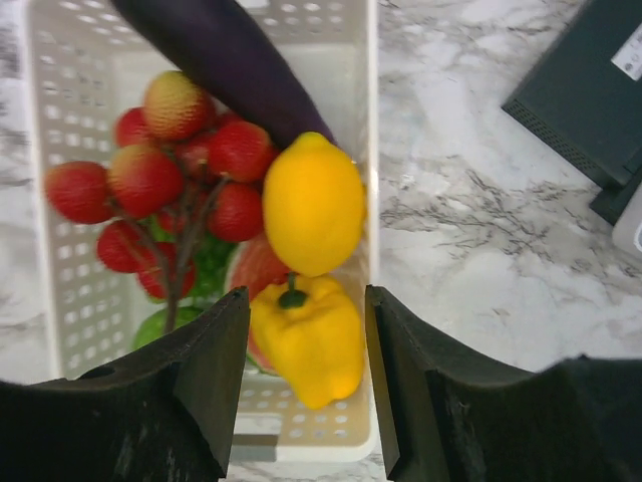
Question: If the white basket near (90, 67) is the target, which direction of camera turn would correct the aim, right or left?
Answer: left

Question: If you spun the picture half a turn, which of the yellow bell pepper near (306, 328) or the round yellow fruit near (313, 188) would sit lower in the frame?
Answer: the round yellow fruit

